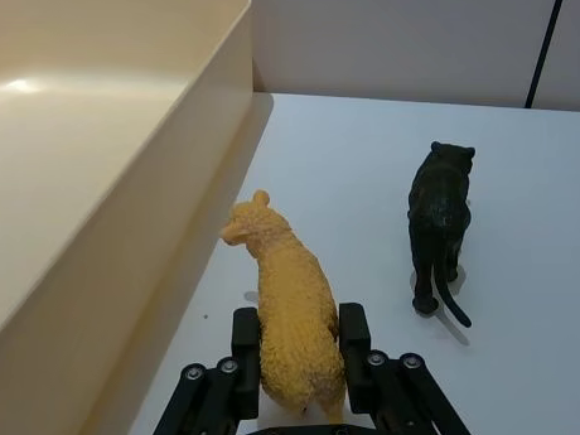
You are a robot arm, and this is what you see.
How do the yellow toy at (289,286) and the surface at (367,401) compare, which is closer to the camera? surface at (367,401)
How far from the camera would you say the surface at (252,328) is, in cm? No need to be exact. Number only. 16
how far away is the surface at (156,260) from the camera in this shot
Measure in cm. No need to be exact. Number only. 22
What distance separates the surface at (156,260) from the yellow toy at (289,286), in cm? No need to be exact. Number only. 8
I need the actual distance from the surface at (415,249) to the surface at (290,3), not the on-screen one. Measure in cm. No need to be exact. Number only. 22
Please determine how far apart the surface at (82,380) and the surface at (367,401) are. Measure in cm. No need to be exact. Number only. 10
